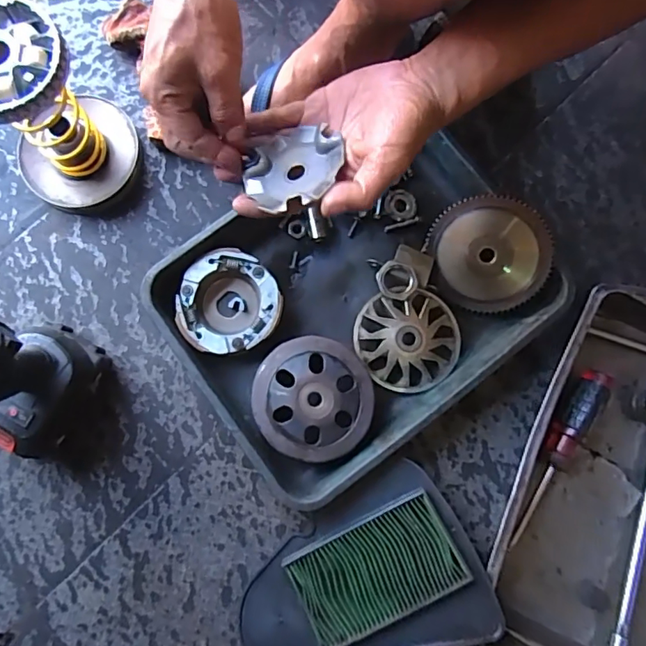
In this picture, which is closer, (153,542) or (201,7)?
(201,7)

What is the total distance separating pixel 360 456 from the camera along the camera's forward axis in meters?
0.499

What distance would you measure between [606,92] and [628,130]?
5.1 cm

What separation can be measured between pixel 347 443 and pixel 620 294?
302mm

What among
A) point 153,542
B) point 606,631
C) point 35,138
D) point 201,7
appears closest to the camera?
point 201,7

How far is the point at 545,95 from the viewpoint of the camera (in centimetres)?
59.8

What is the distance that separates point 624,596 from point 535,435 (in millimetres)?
170

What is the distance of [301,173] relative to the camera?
376 millimetres

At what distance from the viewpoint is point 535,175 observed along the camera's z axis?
587mm

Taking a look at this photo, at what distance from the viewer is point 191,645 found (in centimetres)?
49.6

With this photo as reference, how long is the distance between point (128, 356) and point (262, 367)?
143 mm

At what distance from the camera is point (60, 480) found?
49.1cm

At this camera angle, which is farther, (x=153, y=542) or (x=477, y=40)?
(x=153, y=542)

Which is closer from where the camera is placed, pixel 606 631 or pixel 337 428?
pixel 337 428

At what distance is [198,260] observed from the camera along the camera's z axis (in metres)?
0.492

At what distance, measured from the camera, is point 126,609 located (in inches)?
19.26

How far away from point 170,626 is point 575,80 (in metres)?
0.722

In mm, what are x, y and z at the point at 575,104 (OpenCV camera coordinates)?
(284, -256, 603)

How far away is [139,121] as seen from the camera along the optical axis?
52.7cm

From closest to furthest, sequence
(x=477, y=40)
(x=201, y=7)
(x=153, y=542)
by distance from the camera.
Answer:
1. (x=201, y=7)
2. (x=477, y=40)
3. (x=153, y=542)

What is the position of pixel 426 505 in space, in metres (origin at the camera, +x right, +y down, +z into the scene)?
(0.087, 0.161, 0.494)

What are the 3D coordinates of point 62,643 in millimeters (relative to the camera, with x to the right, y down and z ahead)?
(-248, 298, 479)

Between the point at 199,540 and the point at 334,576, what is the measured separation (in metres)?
0.132
